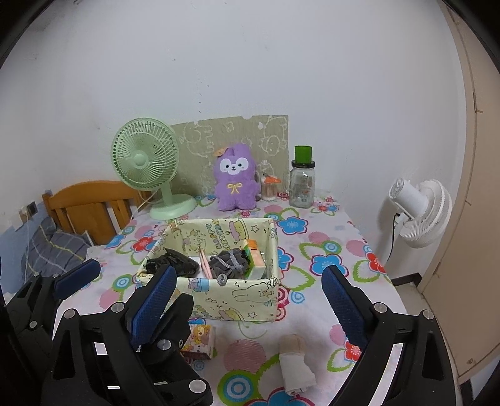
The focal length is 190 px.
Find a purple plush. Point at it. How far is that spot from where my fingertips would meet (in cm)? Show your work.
Where the fingertips would meet: at (250, 267), depth: about 12.9 cm
Purple plush: at (237, 189), depth: about 57.5 cm
Ahead = object depth - fingertip depth = 57.5 - 12.9 = 44.6 cm
Right of the fingertips: about -3.5 cm
Down from the fingertips: about -11.0 cm
Straight-line distance = sqrt(ahead^2 + right^2 + down^2) = sqrt(44.6^2 + (-3.5)^2 + (-11.0)^2) = 46.1 cm
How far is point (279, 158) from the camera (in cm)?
66.0
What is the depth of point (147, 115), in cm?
58.8
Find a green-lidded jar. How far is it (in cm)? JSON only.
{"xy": [302, 176], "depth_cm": 54.1}
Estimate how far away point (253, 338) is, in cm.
23.8
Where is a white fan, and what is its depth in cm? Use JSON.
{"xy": [410, 224], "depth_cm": 54.5}
